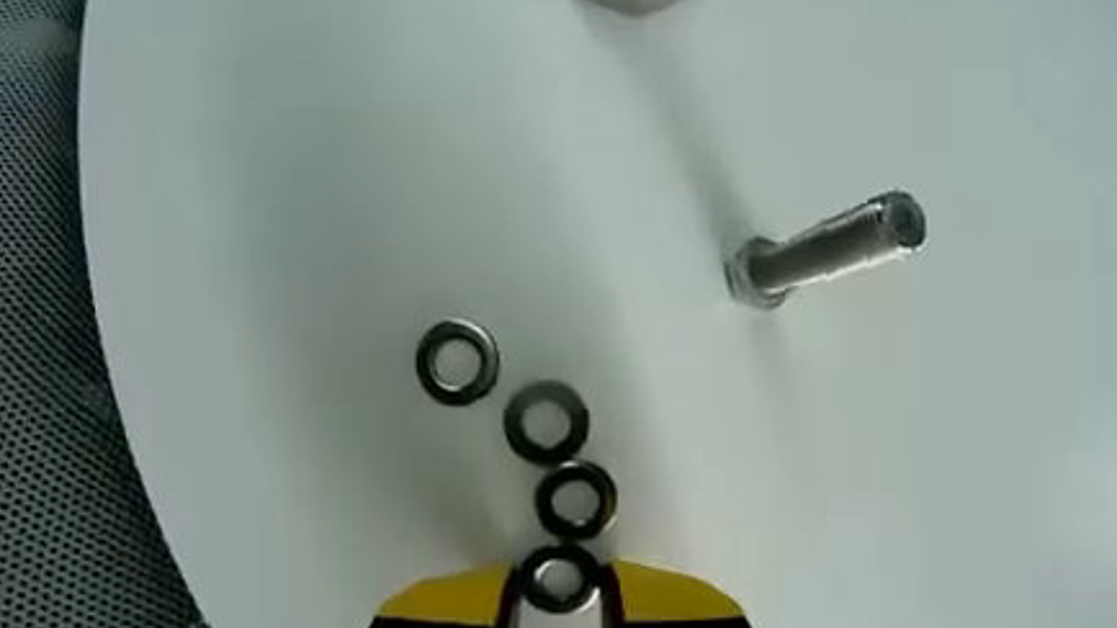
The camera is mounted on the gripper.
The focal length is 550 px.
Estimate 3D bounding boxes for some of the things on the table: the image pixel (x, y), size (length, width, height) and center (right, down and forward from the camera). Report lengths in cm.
silver metal bolt: [763, 271], [1.5, 1.1, 6.2], [4.8, -1.2, 9.8] cm

